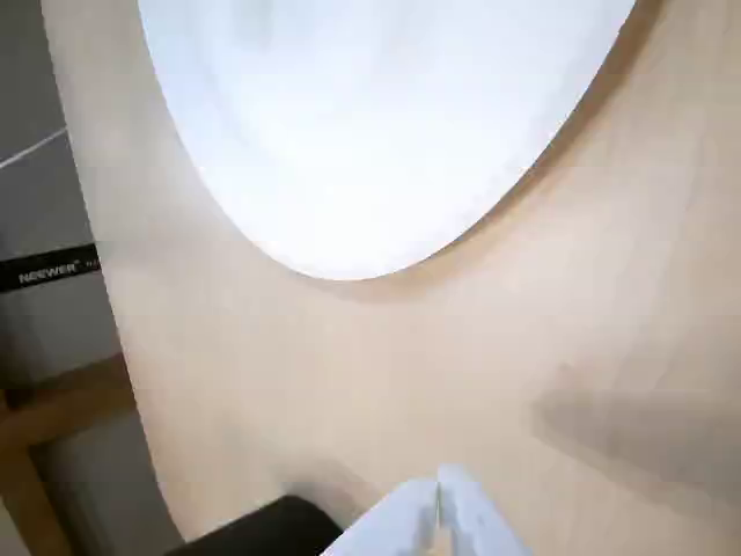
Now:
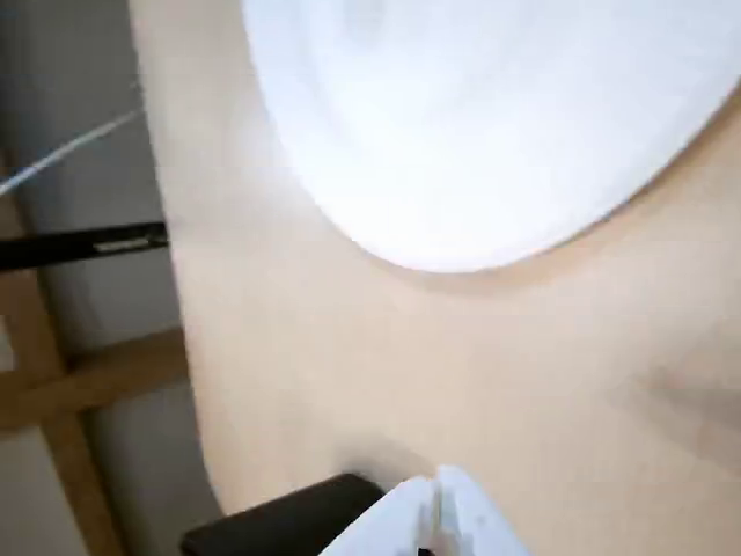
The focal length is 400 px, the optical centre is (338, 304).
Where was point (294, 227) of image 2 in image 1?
[214, 242]
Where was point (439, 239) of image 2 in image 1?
[341, 247]
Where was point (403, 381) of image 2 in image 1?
[331, 397]
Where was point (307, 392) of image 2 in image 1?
[246, 413]
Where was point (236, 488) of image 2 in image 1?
[192, 518]
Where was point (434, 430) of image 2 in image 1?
[364, 445]
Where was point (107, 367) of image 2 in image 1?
[55, 399]
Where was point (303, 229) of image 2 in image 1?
[223, 244]
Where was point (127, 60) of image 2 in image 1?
[58, 77]
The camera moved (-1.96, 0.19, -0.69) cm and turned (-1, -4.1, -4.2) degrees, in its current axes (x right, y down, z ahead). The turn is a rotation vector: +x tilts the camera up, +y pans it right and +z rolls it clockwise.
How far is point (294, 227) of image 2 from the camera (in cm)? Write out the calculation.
In image 1: (214, 242)
Lens distortion: small
Without the rotation = (214, 242) rotated by (1, 4.1, 4.2) degrees = (249, 228)
Disparity in x = 249 - 294 = -45 px
Pixels from centre = 249 - 338 = -89 px
Depth = (focal length × move right - pixels from centre × move ahead) / disparity = (400 × (-1.96) - (-89) × (-0.69)) / (-45) = (-784 - 61.41) / (-45) = -845.41 / (-45) = 18.8 cm
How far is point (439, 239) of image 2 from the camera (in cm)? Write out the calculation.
In image 1: (341, 247)
Lens distortion: small
Without the rotation = (341, 247) rotated by (1, 4.1, 4.2) degrees = (374, 241)
Disparity in x = 374 - 439 = -65 px
Pixels from centre = 374 - 338 = 36 px
Depth = (focal length × move right - pixels from centre × move ahead) / disparity = (400 × (-1.96) - 36 × (-0.69)) / (-65) = (-784 - (-24.84)) / (-65) = -759.16 / (-65) = 11.7 cm
